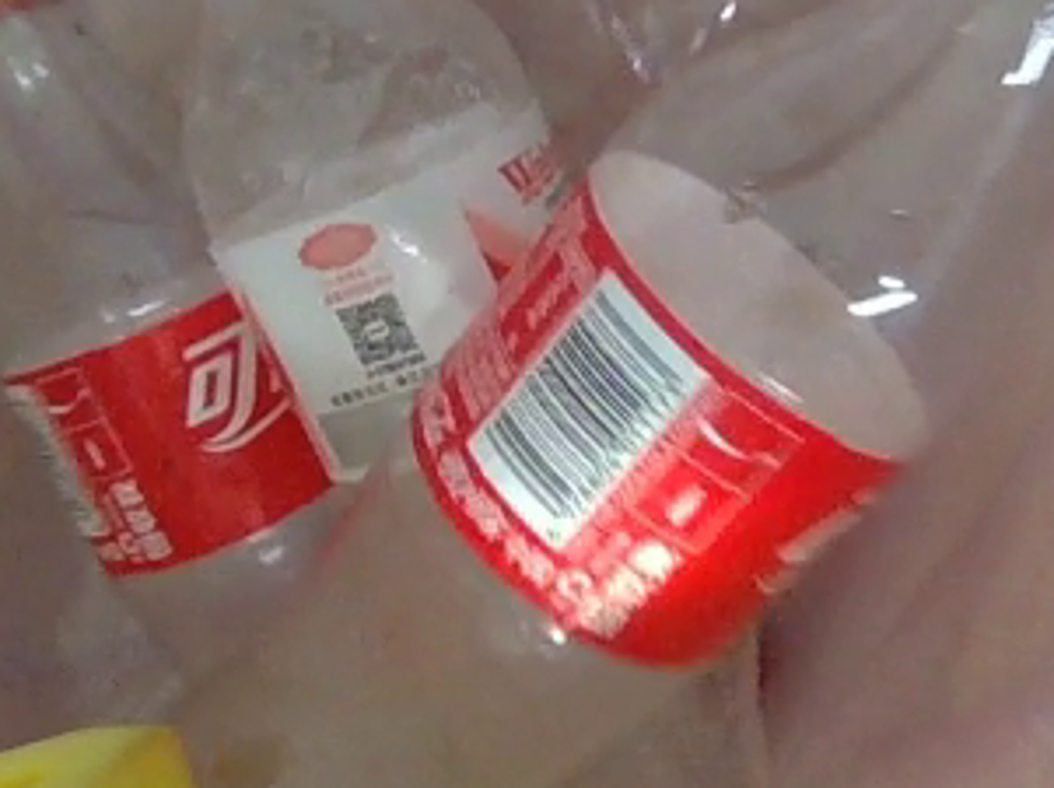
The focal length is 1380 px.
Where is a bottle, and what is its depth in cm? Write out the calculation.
Position in the image: (705, 369)
Edges: (517, 269), (809, 551)
Size in pixels = √((809 - 517)² + (551 - 269)²) = 406 px
True size ≈ 5.6 cm
Depth = focal length × true size / size in pixels = 1380 × 5.6 / 406 = 19.0 cm
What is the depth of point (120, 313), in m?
0.260
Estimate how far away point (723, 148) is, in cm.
18.7
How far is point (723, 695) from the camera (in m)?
0.209
